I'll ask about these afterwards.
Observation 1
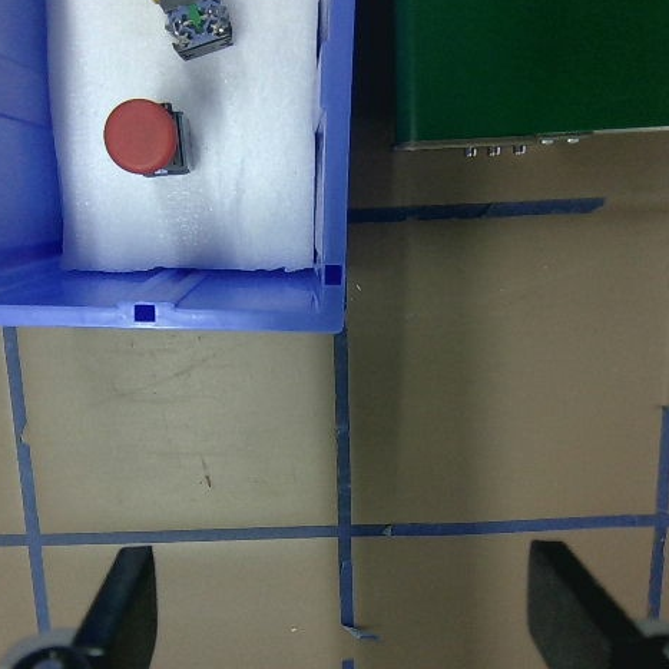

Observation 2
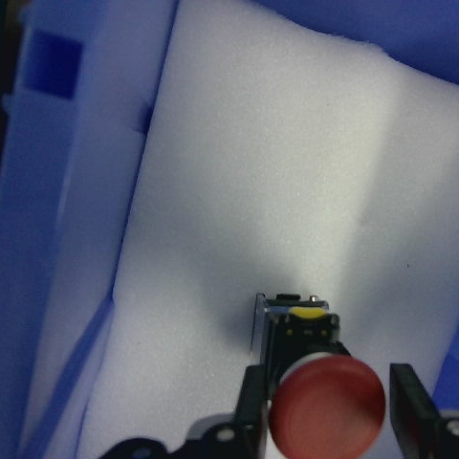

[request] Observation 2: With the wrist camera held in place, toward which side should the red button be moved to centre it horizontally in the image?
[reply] Left
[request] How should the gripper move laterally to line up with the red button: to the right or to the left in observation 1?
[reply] Left
